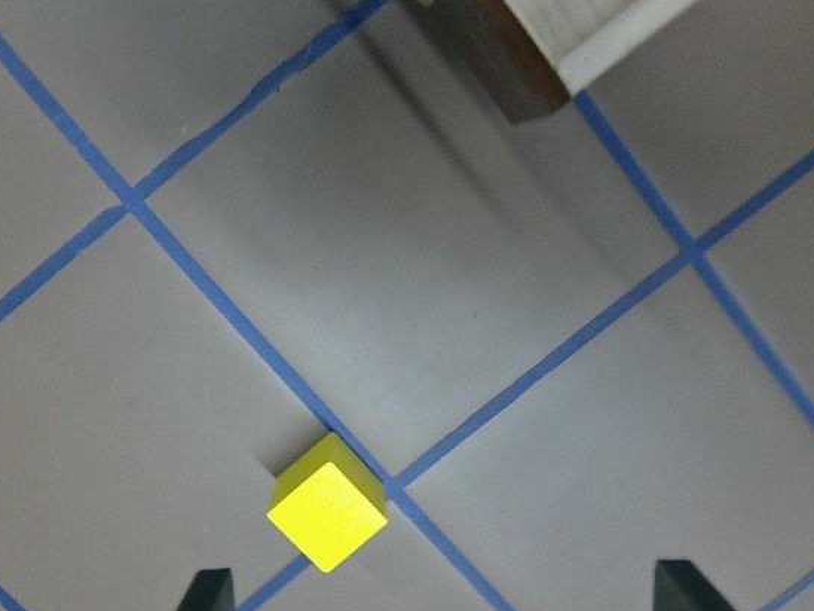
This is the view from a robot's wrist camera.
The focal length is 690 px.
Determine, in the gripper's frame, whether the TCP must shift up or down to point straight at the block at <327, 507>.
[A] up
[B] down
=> B
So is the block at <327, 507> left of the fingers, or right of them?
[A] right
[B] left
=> B
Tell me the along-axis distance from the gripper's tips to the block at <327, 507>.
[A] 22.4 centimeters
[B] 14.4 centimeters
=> A
